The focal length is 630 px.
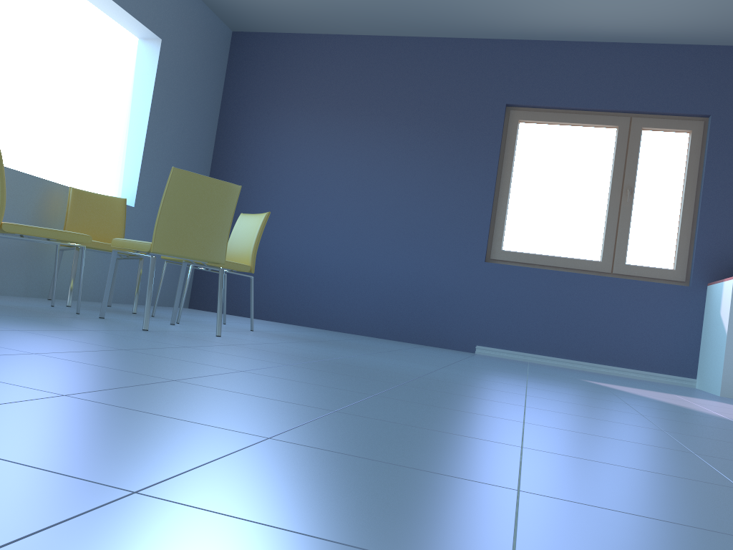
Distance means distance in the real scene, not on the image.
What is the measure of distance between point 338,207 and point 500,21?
189cm

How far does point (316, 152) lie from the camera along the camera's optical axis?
537 centimetres

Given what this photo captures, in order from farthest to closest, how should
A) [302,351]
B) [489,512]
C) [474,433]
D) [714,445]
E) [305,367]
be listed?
[302,351] → [305,367] → [714,445] → [474,433] → [489,512]

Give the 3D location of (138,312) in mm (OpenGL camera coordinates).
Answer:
(-1391, -229, -3872)

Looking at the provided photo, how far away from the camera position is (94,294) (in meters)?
4.34

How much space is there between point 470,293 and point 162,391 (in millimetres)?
3863

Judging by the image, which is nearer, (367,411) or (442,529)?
(442,529)

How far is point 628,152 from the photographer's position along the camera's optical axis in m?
4.79

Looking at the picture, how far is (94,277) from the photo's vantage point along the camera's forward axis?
433 centimetres

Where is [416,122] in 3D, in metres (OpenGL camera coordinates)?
(0.41, 1.25, -5.18)

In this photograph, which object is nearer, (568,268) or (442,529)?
(442,529)

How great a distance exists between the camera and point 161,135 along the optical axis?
4854 millimetres

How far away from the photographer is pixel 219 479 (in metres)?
0.75

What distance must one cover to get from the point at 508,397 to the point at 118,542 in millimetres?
1717

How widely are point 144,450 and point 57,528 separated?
288 mm

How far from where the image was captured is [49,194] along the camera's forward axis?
3.84 meters

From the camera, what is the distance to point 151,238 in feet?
16.1

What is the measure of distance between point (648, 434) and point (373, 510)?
1245 millimetres

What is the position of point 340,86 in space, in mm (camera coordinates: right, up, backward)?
(-221, 1596, -5372)

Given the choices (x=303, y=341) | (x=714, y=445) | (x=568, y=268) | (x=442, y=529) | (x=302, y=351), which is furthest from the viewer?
(x=568, y=268)

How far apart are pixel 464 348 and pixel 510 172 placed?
1424 millimetres

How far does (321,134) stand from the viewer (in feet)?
17.6

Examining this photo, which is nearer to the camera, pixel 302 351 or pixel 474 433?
pixel 474 433
